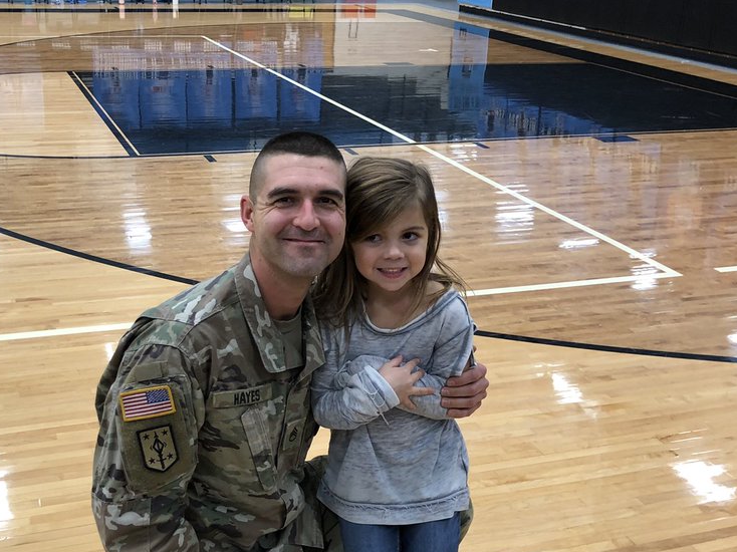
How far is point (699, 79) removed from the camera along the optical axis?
11.5 m

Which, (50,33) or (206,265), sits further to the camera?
(50,33)

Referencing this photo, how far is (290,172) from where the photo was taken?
1694 mm

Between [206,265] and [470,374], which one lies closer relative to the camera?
[470,374]

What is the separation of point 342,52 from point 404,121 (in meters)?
4.44

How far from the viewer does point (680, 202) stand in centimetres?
645

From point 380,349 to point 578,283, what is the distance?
3.12 metres

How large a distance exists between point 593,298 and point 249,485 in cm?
315

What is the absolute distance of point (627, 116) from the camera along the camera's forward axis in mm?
9245

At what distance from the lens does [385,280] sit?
1855 mm

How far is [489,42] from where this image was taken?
47.5 ft

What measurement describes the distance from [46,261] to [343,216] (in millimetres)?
3395

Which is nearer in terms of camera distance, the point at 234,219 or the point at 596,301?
the point at 596,301

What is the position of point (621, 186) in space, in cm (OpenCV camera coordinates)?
(170, -60, 681)

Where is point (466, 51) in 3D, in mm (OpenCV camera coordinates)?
(1290, -2988, 13334)

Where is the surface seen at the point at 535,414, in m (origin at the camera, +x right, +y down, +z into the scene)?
(0.59, 0.49, 3.50)

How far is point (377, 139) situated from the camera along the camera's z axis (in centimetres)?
782

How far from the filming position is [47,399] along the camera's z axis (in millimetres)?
3395

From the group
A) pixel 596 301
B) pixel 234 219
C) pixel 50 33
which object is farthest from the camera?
pixel 50 33

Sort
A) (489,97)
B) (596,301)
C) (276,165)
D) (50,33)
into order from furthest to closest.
1. (50,33)
2. (489,97)
3. (596,301)
4. (276,165)

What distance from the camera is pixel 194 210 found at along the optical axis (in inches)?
228

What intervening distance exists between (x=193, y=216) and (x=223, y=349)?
4033 mm

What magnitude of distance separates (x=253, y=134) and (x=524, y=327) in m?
4.14
